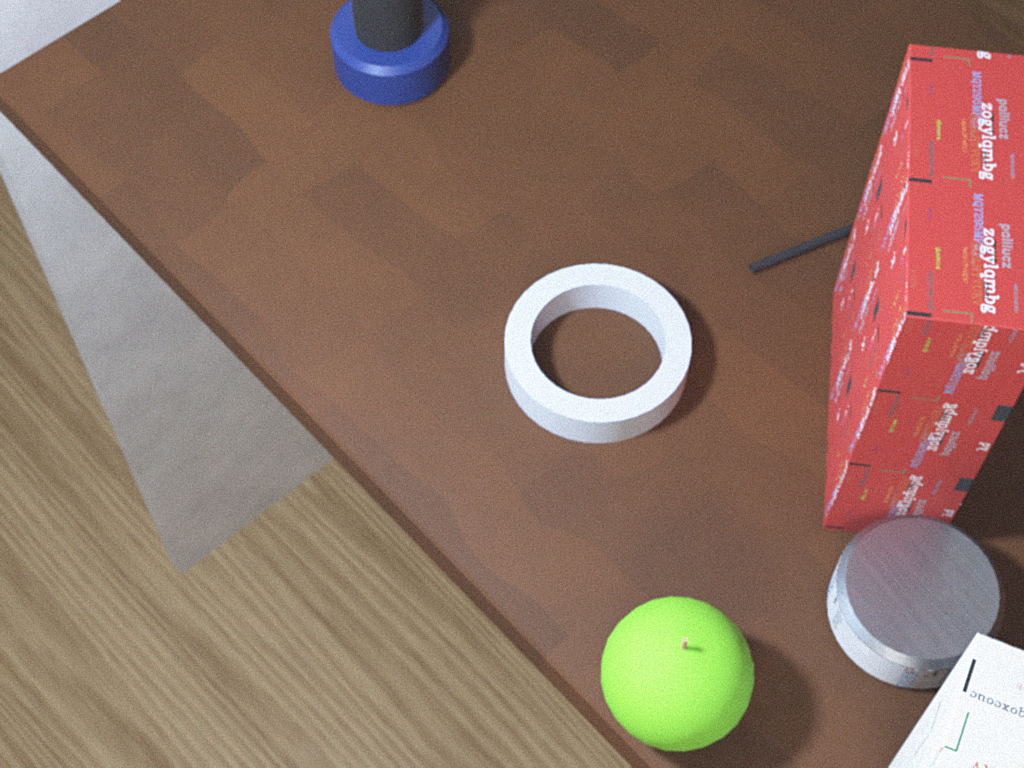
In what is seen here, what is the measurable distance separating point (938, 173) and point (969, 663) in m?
0.224

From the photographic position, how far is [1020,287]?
694 mm

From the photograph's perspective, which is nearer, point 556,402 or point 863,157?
point 556,402

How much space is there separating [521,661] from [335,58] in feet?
2.605

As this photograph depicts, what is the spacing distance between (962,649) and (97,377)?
2.591 feet

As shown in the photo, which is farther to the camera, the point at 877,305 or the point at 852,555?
the point at 852,555

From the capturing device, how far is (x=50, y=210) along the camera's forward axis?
115.2 cm

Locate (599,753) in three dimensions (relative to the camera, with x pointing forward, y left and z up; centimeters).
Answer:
(157.7, -8.6, -36.1)

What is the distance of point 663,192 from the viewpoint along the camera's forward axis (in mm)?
983

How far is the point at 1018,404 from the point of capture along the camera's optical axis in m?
0.907

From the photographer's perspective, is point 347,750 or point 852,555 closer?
point 852,555

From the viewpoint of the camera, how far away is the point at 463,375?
3.006 ft

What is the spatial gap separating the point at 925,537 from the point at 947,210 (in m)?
0.193

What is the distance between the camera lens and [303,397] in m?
0.909

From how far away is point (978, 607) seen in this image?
0.807 m

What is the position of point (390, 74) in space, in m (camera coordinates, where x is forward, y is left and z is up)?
(0.989, 0.074, 0.190)

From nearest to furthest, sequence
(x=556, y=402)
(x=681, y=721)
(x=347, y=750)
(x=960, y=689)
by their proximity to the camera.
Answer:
(x=960, y=689) → (x=681, y=721) → (x=556, y=402) → (x=347, y=750)

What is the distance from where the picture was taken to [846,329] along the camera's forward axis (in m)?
0.869

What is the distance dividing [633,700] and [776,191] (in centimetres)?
36.1

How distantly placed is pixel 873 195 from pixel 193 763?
101.0 centimetres

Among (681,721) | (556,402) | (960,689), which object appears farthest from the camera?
(556,402)

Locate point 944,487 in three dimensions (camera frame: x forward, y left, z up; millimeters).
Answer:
(810, -217, -52)

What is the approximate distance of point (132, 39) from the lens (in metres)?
1.045
